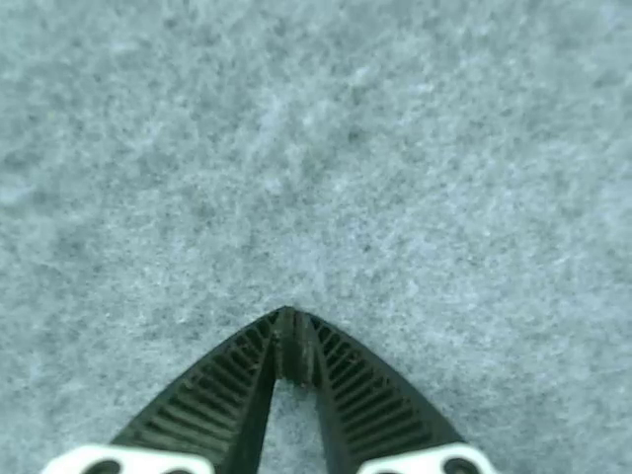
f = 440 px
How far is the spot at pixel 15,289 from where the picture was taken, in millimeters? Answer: 116 mm.
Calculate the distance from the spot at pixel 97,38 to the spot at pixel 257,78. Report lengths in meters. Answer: ~0.04 m
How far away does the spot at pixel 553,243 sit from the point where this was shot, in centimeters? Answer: It's roughly 10 cm from the lens.
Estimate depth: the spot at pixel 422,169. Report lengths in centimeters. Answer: The camera is 10 cm from the spot at pixel 422,169.
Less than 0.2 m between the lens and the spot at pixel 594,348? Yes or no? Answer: Yes
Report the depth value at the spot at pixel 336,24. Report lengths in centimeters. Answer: Roughly 10 cm.
